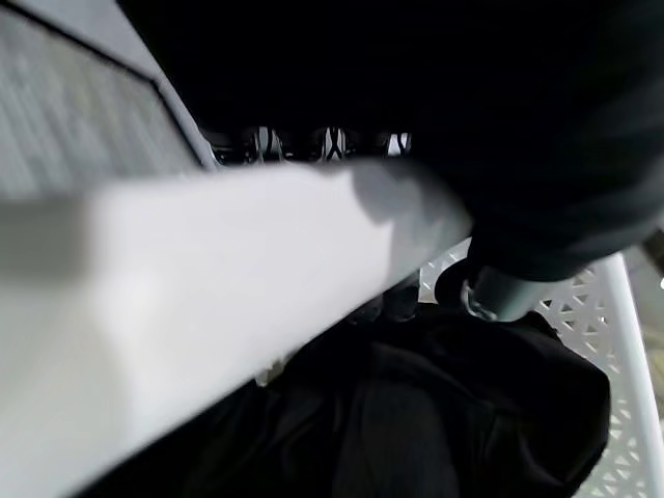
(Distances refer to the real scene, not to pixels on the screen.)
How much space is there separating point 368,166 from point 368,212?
12mm

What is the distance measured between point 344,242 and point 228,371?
0.04m

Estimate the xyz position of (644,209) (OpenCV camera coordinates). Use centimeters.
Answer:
(6.1, -1.2, 6.5)

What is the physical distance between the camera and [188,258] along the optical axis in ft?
0.20

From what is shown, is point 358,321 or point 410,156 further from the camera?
point 358,321

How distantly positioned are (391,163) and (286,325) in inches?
2.02

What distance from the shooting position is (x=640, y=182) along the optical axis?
0.199 ft

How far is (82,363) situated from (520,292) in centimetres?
11.1

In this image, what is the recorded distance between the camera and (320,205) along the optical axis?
0.244ft

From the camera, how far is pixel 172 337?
0.200ft

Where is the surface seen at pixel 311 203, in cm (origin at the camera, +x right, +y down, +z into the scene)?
(-0.6, -1.4, 7.3)

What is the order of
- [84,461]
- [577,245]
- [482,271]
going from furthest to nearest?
[482,271] → [577,245] → [84,461]

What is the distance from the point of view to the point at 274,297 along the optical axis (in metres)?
0.07

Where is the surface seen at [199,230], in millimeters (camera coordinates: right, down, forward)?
(-26, -7, 61)

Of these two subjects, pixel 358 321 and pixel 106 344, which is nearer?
pixel 106 344

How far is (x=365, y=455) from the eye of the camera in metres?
0.12

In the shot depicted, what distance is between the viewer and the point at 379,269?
0.299 feet

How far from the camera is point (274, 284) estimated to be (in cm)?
7.0

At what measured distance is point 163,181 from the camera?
6.3 centimetres

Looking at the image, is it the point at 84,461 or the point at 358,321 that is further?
the point at 358,321

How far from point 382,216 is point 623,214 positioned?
50 mm

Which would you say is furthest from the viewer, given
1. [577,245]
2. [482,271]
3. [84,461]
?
[482,271]

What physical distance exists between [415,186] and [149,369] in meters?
0.08
